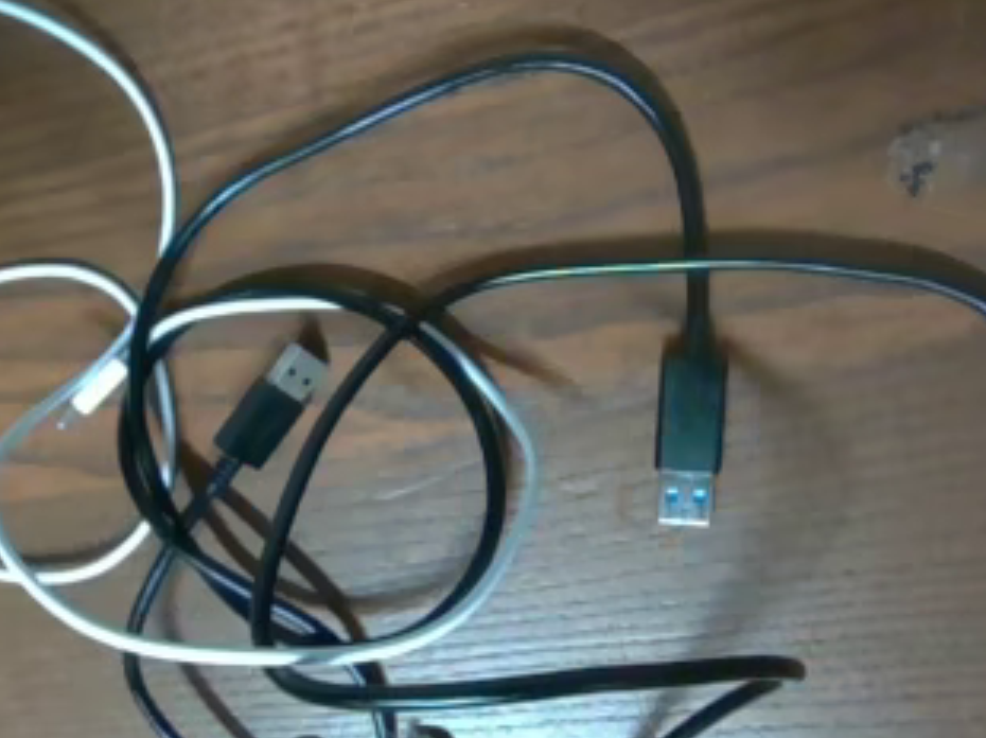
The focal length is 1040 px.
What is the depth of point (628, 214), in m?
0.244
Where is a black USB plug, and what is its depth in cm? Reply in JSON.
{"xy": [265, 415], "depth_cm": 27.0}
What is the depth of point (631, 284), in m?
0.245
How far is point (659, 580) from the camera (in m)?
0.250
